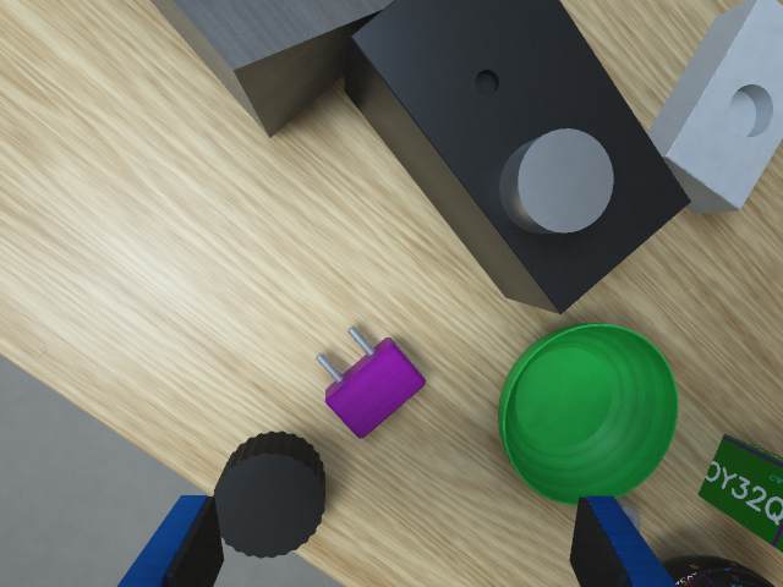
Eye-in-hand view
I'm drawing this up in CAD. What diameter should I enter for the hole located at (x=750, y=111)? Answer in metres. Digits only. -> 0.023
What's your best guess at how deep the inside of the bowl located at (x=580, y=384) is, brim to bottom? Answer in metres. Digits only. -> 0.025
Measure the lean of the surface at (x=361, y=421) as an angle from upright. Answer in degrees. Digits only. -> 90
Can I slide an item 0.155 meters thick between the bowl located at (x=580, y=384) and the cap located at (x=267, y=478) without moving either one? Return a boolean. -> false
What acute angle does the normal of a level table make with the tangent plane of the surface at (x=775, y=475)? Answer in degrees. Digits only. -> 0
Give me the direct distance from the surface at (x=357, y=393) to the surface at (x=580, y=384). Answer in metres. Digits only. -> 0.117
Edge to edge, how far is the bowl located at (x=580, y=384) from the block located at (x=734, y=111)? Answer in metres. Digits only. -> 0.074
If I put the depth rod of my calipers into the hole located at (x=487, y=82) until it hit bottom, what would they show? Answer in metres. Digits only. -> 0.004
